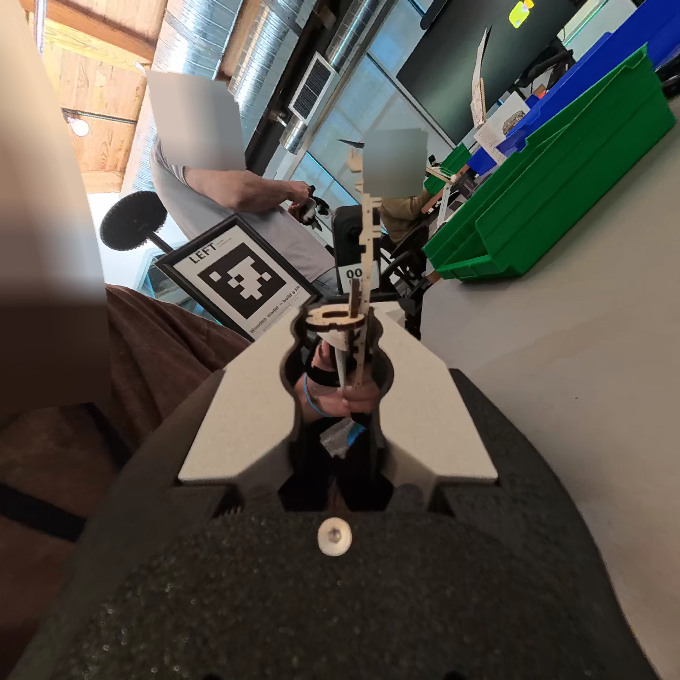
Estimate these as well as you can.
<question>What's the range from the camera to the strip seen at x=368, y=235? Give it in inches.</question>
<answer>5.0</answer>
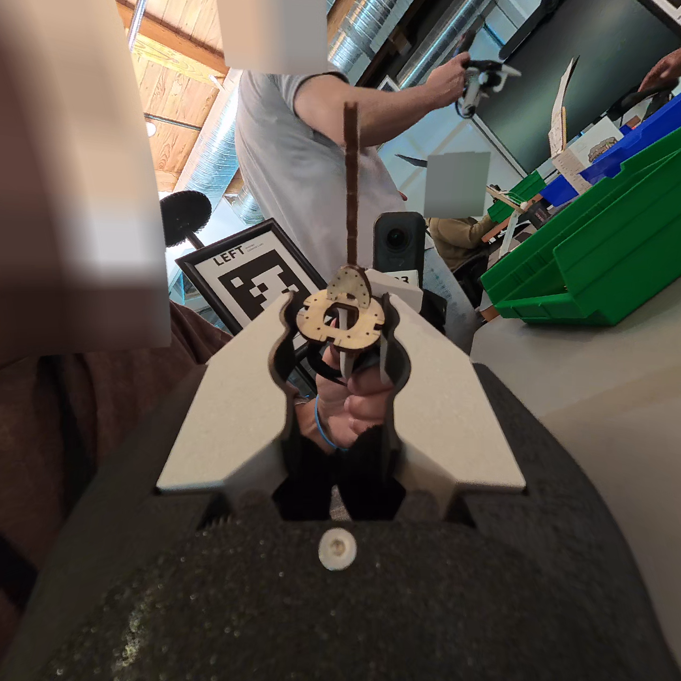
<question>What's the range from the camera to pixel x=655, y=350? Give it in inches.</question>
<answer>10.0</answer>
